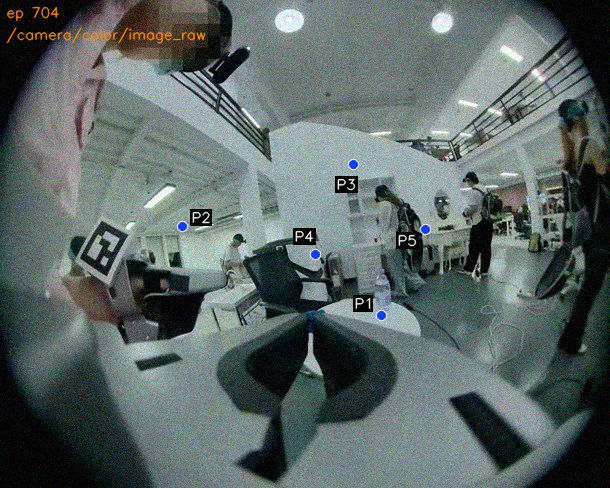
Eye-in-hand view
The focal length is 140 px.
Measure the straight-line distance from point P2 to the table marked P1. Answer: 6.40 m
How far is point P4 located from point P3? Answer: 1.99 m
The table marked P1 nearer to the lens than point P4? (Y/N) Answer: Y
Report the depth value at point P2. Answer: 4.30 m
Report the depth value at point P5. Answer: 2.32 m
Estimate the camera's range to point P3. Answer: 2.48 m
